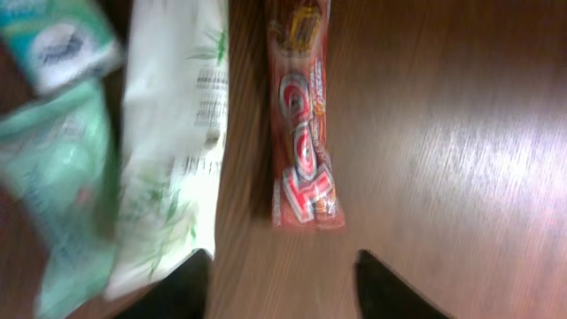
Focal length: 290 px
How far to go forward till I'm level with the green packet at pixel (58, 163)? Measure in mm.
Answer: 66 mm.
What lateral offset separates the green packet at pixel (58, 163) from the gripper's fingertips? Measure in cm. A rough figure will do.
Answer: 12 cm left.
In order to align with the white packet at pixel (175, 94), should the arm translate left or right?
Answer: Left.
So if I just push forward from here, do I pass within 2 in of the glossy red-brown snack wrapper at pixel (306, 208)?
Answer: Yep.
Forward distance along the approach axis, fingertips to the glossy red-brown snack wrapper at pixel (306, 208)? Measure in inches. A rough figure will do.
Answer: 3 in.
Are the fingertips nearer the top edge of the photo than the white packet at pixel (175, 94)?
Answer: Nope.
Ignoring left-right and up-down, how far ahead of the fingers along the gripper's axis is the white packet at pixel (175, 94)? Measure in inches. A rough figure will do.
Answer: 4 in.
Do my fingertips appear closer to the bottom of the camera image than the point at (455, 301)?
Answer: Nope.
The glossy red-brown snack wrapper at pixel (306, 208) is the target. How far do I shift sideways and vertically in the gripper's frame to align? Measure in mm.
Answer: 15 mm right / 32 mm down.
